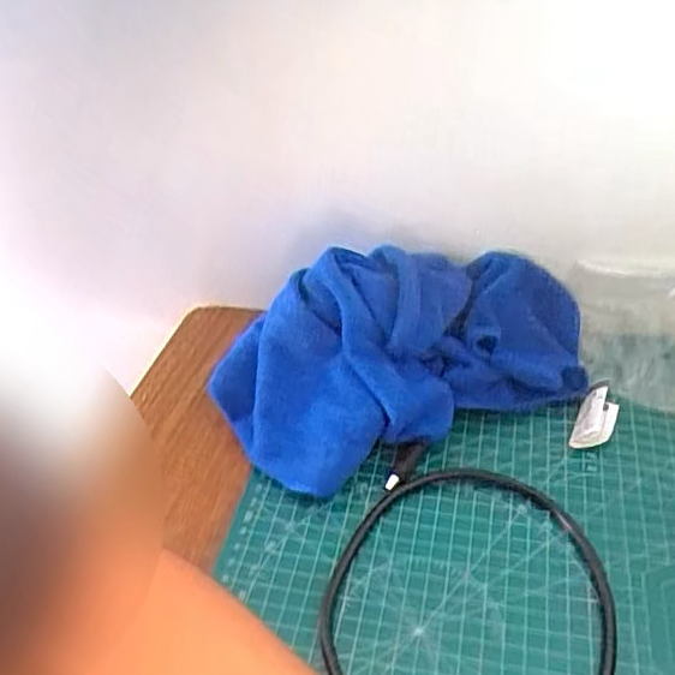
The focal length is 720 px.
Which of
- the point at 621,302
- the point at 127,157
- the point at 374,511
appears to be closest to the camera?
the point at 374,511

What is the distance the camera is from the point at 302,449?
43.6cm

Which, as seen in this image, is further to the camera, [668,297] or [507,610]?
[668,297]

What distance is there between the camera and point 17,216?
68.3 cm

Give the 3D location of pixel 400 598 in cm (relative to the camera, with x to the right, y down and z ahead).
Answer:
(3.3, 13.6, 37.5)

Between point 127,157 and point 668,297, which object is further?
point 127,157

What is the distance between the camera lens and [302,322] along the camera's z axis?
1.493 ft

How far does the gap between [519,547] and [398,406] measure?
105 mm

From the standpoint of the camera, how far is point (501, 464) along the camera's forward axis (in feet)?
1.445

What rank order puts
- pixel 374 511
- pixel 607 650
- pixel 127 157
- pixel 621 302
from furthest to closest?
pixel 127 157 > pixel 621 302 > pixel 374 511 > pixel 607 650

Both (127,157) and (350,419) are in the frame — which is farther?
(127,157)

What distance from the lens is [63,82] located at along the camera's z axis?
584 millimetres

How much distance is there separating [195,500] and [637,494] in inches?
10.17

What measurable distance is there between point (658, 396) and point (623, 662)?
182mm

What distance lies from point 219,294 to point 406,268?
24.0 centimetres

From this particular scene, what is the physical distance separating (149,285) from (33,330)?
0.145 metres

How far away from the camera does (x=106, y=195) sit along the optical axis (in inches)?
24.63

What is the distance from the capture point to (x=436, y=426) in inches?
17.34

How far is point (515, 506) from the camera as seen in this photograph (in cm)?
40.9

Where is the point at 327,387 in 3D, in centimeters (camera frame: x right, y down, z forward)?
(-0.6, 3.1, 44.2)

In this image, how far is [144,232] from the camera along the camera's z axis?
24.78 inches

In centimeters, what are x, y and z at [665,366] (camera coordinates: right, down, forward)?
(21.0, 1.9, 46.0)

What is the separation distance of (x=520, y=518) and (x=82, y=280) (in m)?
0.473
